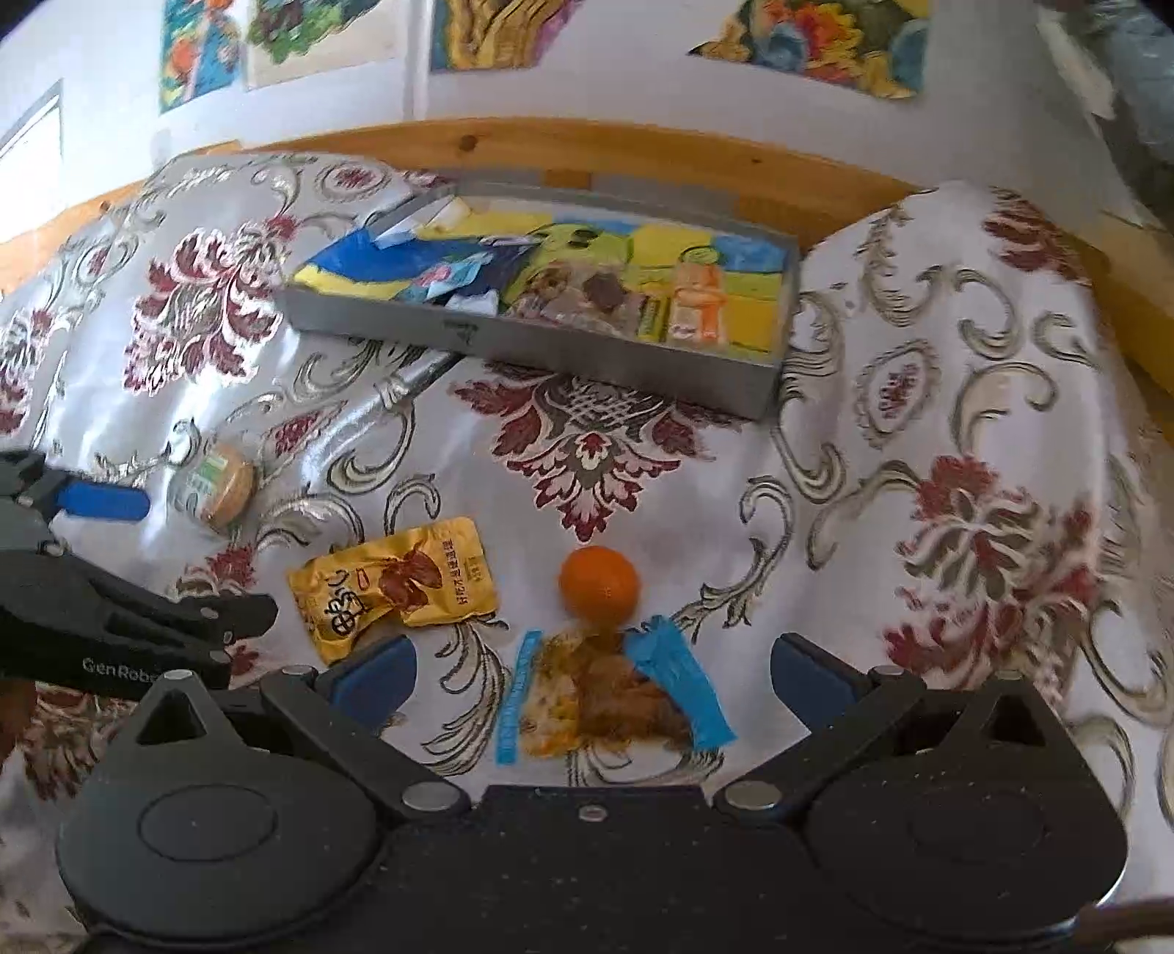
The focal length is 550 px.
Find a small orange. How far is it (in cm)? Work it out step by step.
Location: (596, 581)
Opposite edges: (559, 572), (638, 599)
Span in pixels = √((638 − 559)² + (599 − 572)²) = 83 px
True span ≈ 3.8 cm
Depth = focal length × true span / span in pixels = 550 × 3.8 / 83 = 25.2 cm
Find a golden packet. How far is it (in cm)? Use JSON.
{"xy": [425, 574], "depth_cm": 25.9}
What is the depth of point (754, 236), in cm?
43.8
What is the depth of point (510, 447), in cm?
29.2
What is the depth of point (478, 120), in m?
0.45
